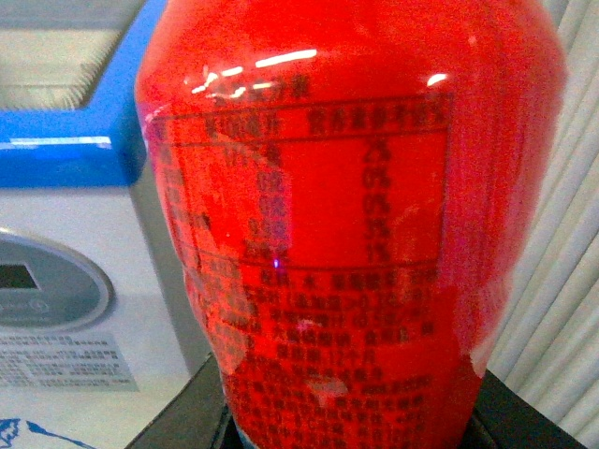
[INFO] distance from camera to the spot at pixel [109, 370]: 24.9 centimetres
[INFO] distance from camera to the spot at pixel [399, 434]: 6.1 centimetres
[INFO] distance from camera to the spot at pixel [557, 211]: 44.4 centimetres
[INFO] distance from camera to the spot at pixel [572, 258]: 43.4 centimetres
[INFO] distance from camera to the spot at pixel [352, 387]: 5.8 centimetres
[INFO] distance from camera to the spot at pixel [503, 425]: 6.2 centimetres
